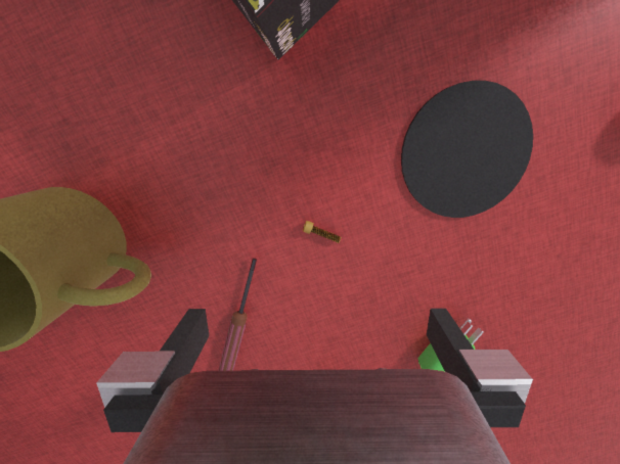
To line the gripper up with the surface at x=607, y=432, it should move 33.1 centimeters right and 25.5 centimeters down.
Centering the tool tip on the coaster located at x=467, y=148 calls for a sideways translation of 11.0 centimeters right.
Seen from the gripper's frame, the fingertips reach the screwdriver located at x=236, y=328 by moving 7.2 centimeters left, 8.5 centimeters down and 11.1 centimeters forward.
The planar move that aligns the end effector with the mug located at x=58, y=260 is 15.3 centimeters left and 0.4 centimeters up.
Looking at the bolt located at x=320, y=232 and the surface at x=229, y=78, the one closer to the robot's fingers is the bolt located at x=320, y=232.
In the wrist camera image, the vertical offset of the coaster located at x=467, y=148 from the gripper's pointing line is 6.1 centimeters up.
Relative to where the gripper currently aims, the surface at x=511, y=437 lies 21.6 centimeters right and 25.5 centimeters down.
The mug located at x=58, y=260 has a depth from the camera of 18.3 centimeters.
